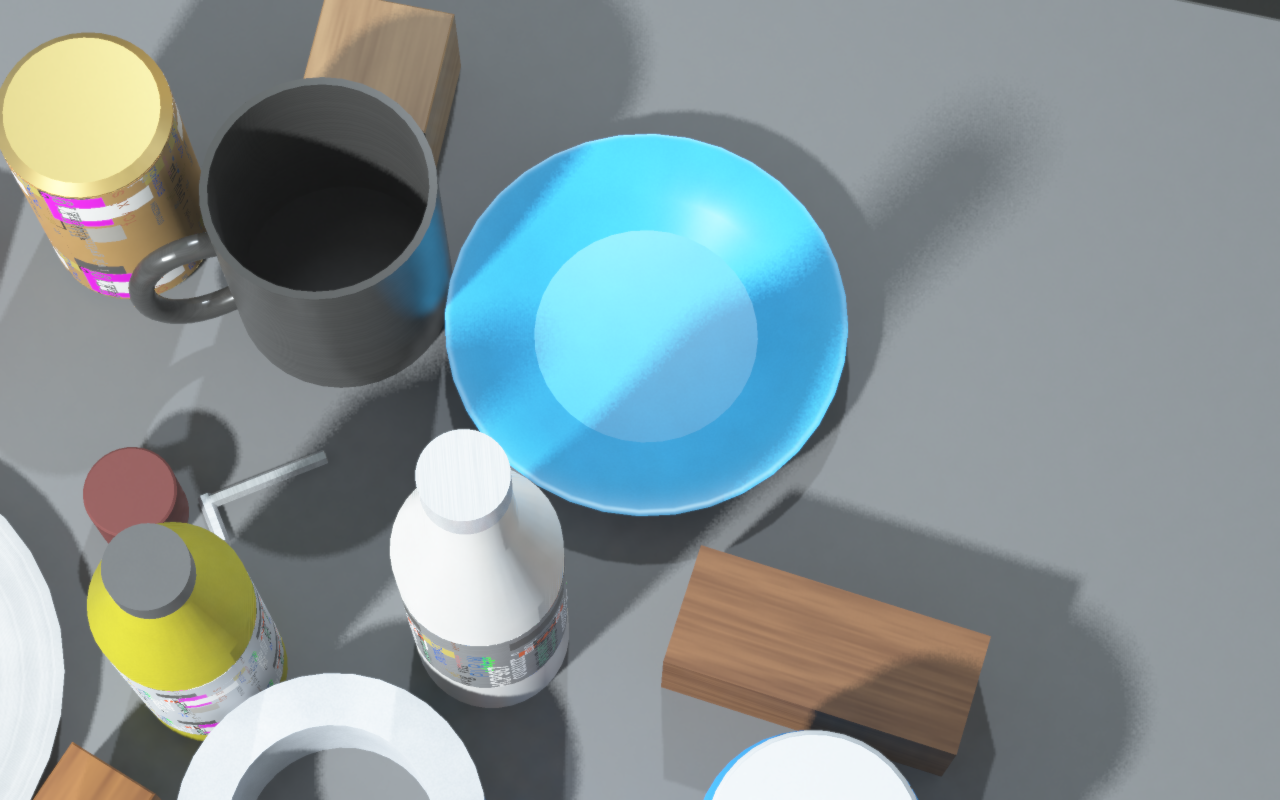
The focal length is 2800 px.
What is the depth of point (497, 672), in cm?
102.8
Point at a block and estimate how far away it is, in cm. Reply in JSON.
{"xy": [824, 660], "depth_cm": 104.9}
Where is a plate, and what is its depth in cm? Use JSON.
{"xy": [646, 324], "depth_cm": 113.5}
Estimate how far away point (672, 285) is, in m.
1.140
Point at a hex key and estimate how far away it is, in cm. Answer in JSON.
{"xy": [252, 486], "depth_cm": 111.2}
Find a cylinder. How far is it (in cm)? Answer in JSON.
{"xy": [132, 492], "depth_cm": 108.1}
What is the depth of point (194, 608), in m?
0.955
